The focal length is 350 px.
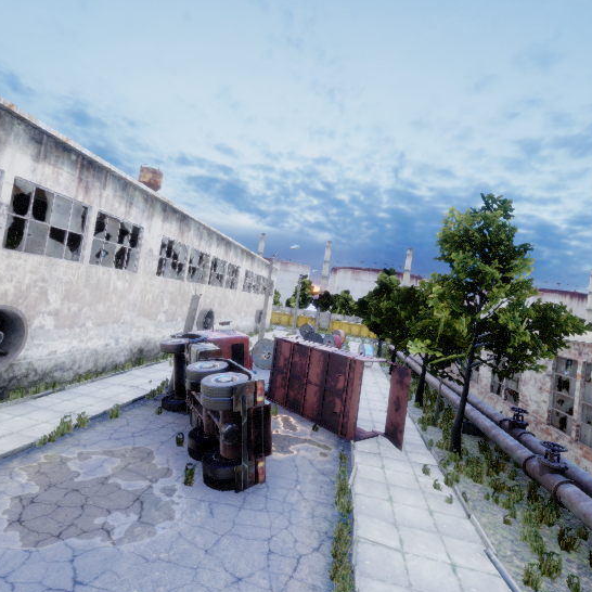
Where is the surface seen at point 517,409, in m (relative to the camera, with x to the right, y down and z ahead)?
(9.04, 4.60, 14.50)

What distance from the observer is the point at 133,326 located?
19898 mm

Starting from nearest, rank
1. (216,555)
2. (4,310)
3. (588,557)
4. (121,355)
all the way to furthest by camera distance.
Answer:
(216,555), (588,557), (4,310), (121,355)

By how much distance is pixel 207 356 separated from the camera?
11773 mm

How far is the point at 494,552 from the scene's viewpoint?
793 cm

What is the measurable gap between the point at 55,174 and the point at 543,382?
22.9 m

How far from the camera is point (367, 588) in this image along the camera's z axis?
6.56m

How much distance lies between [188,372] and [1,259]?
796 centimetres

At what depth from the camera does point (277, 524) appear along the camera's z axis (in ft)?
26.2

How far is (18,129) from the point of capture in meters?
11.6

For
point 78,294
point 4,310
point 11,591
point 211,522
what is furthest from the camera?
point 78,294

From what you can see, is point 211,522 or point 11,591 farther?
point 211,522

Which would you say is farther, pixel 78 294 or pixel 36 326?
pixel 78 294

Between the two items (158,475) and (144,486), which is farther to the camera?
(158,475)

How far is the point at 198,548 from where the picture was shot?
6.89m

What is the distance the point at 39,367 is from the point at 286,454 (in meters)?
10.6

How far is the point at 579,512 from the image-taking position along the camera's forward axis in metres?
8.52

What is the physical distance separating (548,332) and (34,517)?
1464 cm

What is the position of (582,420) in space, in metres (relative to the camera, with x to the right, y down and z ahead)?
(11.17, 4.82, 13.93)

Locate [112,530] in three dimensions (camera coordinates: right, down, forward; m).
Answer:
(-3.65, 4.65, 6.99)

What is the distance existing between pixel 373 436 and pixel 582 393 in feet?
27.5

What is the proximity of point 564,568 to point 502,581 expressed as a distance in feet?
6.27

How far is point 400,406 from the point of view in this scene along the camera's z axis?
44.2 feet
